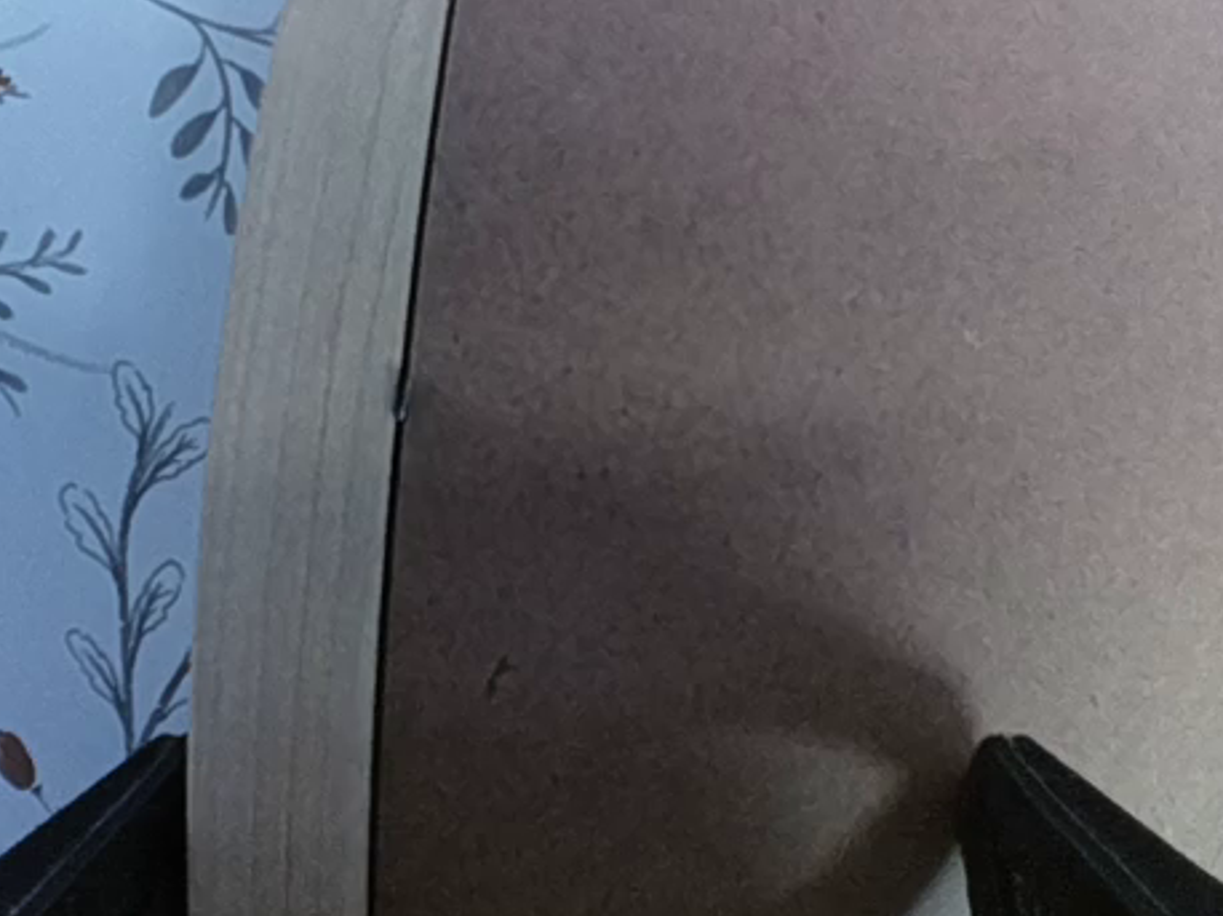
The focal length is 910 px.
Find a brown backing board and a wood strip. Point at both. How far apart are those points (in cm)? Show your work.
Brown backing board: at (933, 319), depth ≈ 11.5 cm
Wood strip: at (305, 420), depth ≈ 9.7 cm
Difference across the image ≈ 7.8 cm
Depth difference = 11.5 - 9.7 = 1.8 cm
Distance = sqrt(difference across the image^2 + depth difference^2) = sqrt(7.8^2 + 1.8^2) = 8.0 cm
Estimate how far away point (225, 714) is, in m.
0.09
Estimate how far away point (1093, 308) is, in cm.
11.9
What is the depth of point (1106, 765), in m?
0.11
